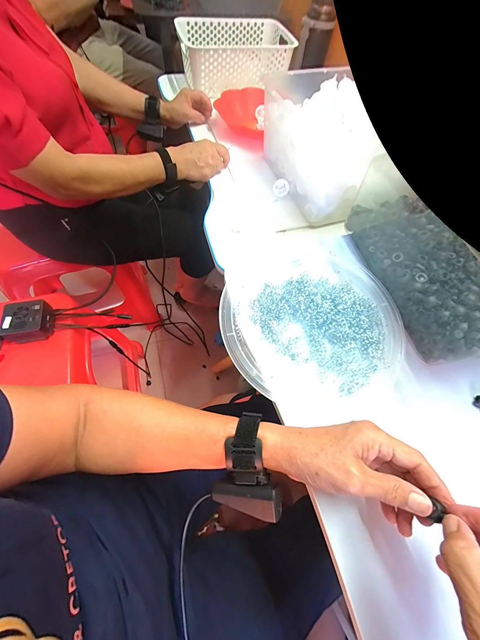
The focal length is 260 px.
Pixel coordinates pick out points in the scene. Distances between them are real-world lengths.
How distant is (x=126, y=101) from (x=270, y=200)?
50.4 centimetres

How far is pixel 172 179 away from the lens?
0.534m

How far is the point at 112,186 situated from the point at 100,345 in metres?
0.741

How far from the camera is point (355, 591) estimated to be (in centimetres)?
24.3

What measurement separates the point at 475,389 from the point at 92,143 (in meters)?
0.811

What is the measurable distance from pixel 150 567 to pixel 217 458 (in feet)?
0.567

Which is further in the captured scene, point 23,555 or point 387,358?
point 387,358

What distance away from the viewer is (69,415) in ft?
0.796

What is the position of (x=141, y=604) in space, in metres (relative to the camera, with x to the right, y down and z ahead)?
(-0.101, 0.291, 0.261)

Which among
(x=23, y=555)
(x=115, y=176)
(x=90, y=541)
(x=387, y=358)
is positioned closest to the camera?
(x=23, y=555)

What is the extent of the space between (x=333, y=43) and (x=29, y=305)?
104.4cm

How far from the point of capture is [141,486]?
36.2 cm

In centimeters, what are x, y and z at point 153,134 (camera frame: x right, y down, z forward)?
(-22.2, -47.6, 66.3)

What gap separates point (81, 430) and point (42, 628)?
0.130 metres

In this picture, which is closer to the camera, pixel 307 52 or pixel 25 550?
pixel 25 550

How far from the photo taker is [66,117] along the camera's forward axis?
17.76 inches

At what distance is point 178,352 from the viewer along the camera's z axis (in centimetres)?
107.4

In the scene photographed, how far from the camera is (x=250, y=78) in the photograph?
72.3 cm

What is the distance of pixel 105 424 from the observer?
253 millimetres

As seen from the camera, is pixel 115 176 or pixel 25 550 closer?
pixel 25 550

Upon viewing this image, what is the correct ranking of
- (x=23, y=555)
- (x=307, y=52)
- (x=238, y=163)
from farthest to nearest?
(x=307, y=52)
(x=238, y=163)
(x=23, y=555)

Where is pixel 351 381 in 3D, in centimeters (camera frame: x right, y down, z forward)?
(13.5, 7.5, 31.9)

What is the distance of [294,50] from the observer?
0.709m
